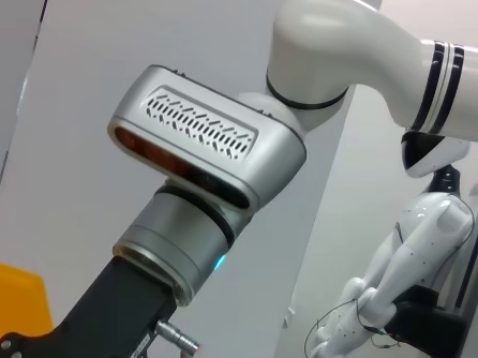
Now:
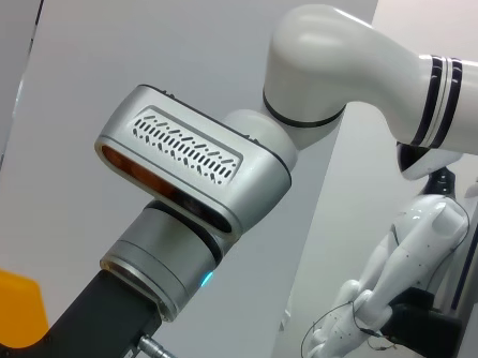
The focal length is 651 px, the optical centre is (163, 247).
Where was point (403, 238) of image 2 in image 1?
[407, 236]
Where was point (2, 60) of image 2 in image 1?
[6, 56]
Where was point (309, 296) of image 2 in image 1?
[312, 294]
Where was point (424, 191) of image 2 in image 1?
[429, 189]
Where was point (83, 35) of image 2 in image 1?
[87, 31]
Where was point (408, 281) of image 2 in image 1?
[413, 279]
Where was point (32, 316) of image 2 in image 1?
[36, 311]
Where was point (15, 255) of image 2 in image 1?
[19, 251]
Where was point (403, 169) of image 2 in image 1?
[408, 167]
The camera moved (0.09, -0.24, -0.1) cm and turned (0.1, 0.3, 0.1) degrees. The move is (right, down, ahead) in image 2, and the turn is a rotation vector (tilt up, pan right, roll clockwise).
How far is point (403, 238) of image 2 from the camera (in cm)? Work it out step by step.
In image 1: (407, 236)
Lens distortion: small
With the camera's turn undone = (407, 236) rotated by (-0.1, -0.3, -0.1) degrees = (403, 237)
Disparity in y = 237 − 238 = -1 px, too small to triangulate
Depth by eye ≈ 188.2 cm
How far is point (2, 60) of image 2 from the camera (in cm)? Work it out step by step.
In image 1: (6, 56)
Lens distortion: small
With the camera's turn undone = (6, 56) rotated by (-0.1, -0.3, -0.1) degrees = (2, 57)
Disparity in y = 57 − 60 = -3 px, too small to triangulate
Depth by eye ≈ 78.4 cm
